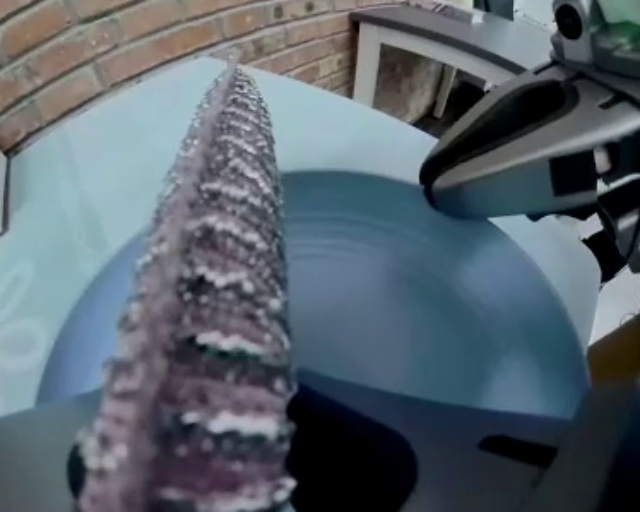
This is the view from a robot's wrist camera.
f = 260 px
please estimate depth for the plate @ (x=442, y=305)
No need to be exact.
14 cm.
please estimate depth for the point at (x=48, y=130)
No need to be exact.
23 cm.
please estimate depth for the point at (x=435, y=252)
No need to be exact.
15 cm.
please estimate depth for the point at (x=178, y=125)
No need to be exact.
23 cm.
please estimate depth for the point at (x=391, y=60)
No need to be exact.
93 cm.
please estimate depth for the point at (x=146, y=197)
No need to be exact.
18 cm.
